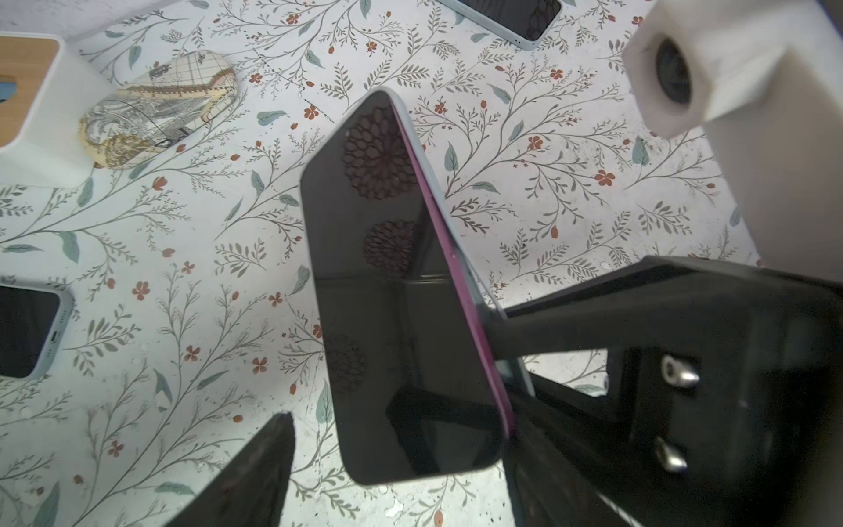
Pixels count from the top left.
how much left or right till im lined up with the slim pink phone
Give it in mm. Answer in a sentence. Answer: Laterally, the slim pink phone lies away from the gripper tips by 7 mm right.
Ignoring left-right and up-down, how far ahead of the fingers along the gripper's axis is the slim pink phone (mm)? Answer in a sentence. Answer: In the pointing direction, the distance still to close between the jaws and the slim pink phone is 7 mm.
